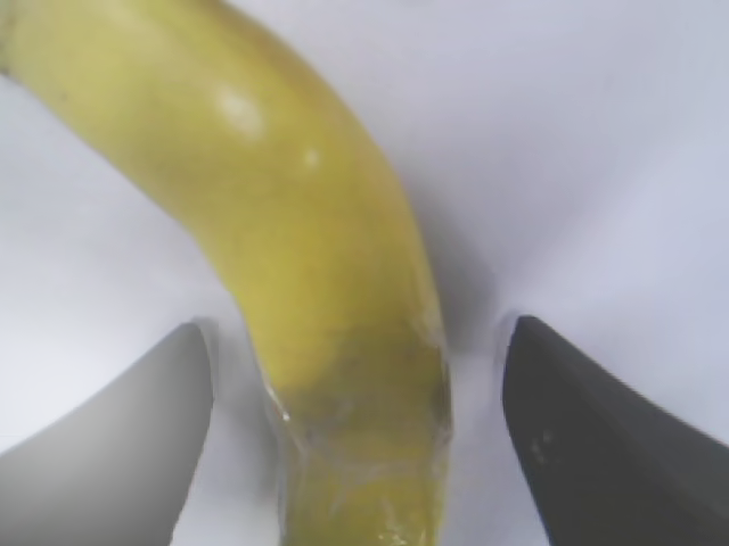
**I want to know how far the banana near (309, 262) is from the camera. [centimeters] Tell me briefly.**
Estimated at 9.4 cm.

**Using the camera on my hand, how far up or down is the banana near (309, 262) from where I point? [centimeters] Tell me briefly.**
Estimate: 3.3 cm up.

